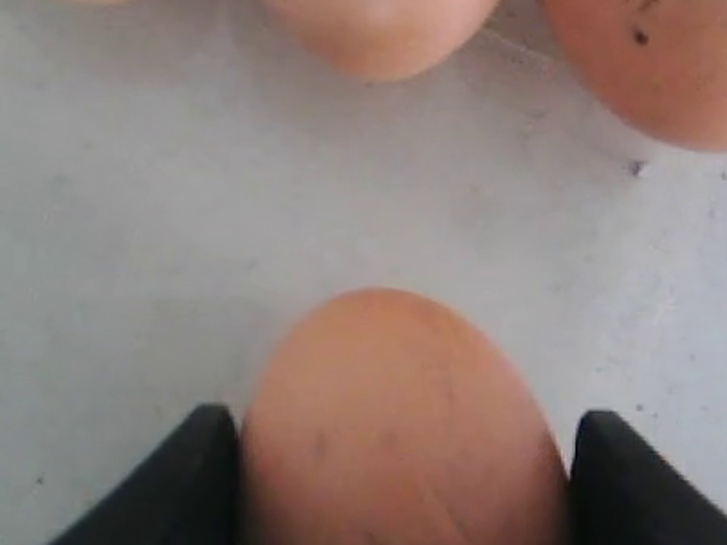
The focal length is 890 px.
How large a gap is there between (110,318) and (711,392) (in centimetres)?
10.1

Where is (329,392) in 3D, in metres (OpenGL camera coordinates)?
(-0.004, -0.014, -0.102)

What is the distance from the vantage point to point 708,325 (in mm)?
155

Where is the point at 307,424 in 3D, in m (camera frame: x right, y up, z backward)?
(-0.006, -0.017, -0.102)

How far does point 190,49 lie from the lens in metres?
0.145

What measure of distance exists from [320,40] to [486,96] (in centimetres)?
4.6

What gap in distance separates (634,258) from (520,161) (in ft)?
0.087

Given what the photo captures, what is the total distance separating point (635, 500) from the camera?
0.093 meters

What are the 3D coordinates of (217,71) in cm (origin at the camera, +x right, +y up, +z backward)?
(-2.4, 3.3, -14.5)

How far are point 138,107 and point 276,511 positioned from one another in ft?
0.236

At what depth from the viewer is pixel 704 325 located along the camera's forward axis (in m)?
0.155

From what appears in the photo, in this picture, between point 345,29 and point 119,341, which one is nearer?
point 345,29

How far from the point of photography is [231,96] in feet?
0.477

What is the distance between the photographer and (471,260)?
0.488 ft

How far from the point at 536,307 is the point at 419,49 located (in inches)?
2.16

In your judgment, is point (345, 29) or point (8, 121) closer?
point (345, 29)

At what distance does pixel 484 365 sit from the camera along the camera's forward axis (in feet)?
0.351

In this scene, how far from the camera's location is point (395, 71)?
0.388 ft

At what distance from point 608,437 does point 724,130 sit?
4.6 cm

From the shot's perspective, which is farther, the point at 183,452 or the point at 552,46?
the point at 552,46

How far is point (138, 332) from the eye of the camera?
0.139 meters
